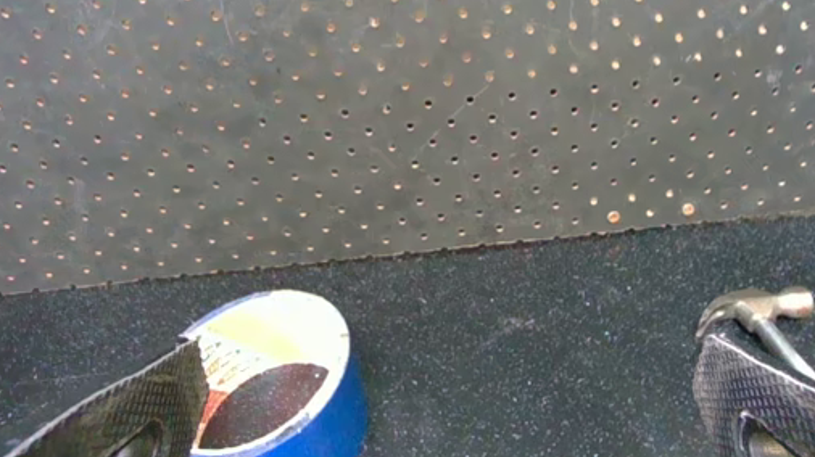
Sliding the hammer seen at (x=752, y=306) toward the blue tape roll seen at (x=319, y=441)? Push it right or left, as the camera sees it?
left
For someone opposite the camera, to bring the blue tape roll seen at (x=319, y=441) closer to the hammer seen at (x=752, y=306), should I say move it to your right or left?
left
